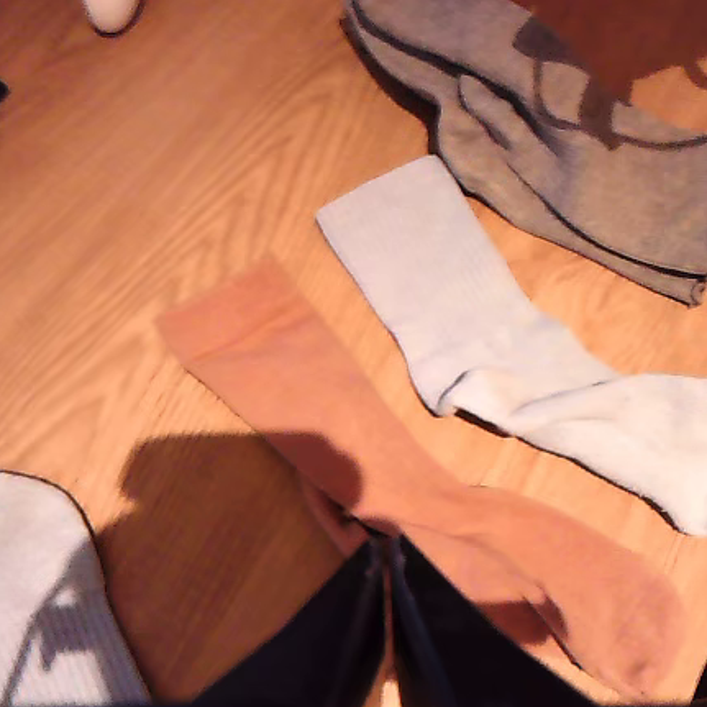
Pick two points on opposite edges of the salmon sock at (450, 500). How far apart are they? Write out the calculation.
Actual size: about 24.9 cm
Endpoints: (194, 297), (668, 673)
Size in pixels = sqrt((668 - 194)^2 + (673 - 297)^2) = 605 px
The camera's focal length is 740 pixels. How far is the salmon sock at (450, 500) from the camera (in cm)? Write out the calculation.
Distance = focal length * actual size / size in pixels = 740 * 24.9 / 605 = 30.5 cm
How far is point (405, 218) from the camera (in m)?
0.37
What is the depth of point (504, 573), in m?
0.29
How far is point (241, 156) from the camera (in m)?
0.39
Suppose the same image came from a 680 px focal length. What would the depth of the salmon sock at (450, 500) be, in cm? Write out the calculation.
Distance = focal length * actual size / size in pixels = 680 * 24.9 / 605 = 28.0 cm
